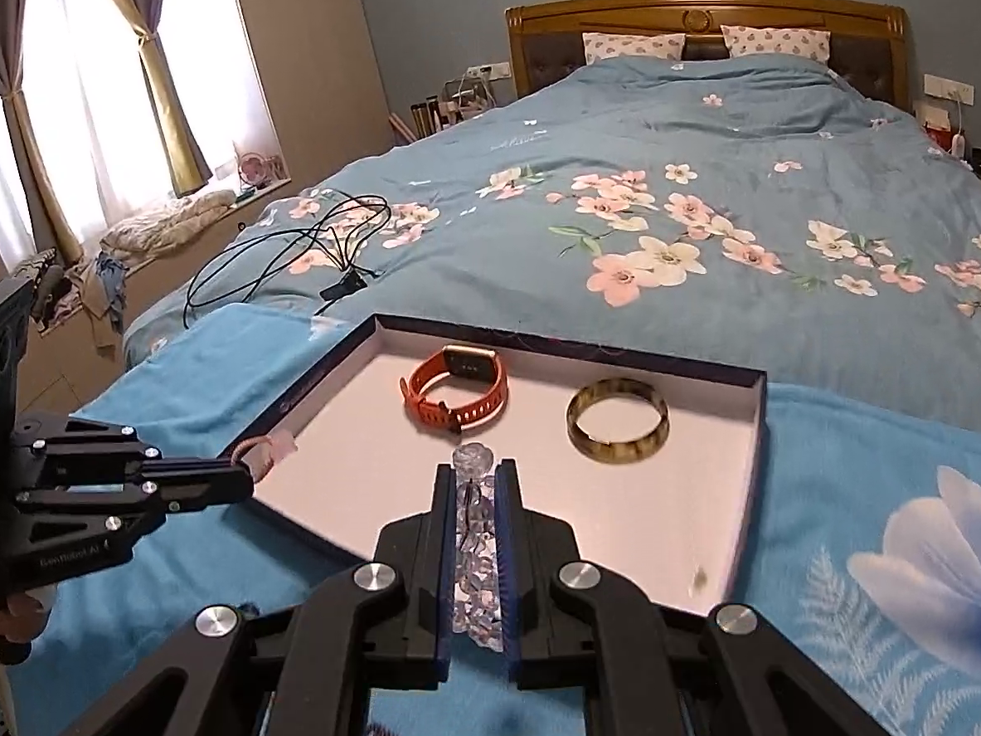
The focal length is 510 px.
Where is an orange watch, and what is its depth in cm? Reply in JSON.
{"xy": [466, 362], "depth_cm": 35.1}
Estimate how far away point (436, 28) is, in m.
2.322
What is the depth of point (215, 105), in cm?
222.2
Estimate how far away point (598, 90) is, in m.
1.570
